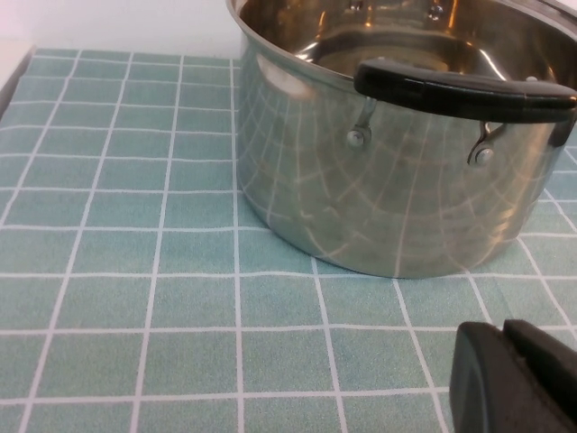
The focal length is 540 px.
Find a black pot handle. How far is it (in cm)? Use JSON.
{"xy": [445, 94], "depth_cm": 15.8}
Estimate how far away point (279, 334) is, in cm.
23.4
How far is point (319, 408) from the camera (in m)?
0.210
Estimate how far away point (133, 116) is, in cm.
35.5
